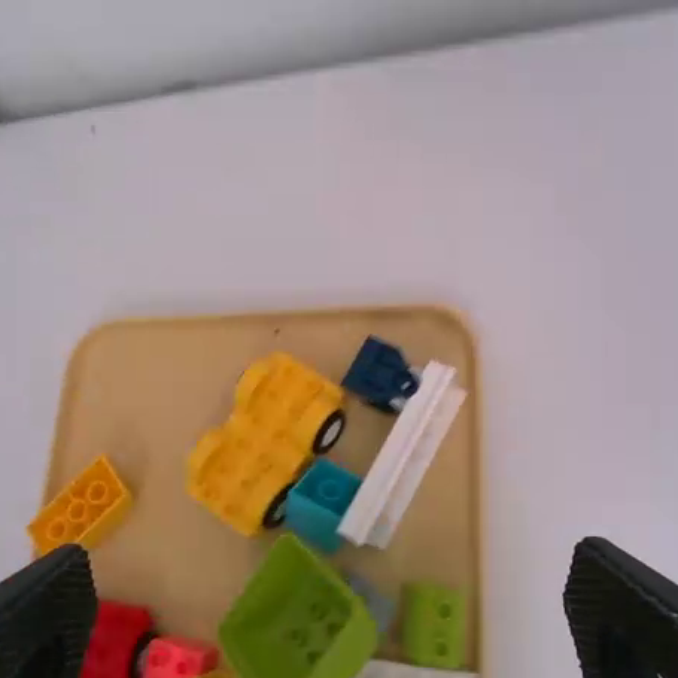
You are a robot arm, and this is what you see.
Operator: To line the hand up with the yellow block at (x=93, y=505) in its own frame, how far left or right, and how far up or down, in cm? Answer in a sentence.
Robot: Shift 14.4cm to the left and 16.0cm down.
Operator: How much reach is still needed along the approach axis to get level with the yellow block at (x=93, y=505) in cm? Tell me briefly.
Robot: Something like 20.8cm.
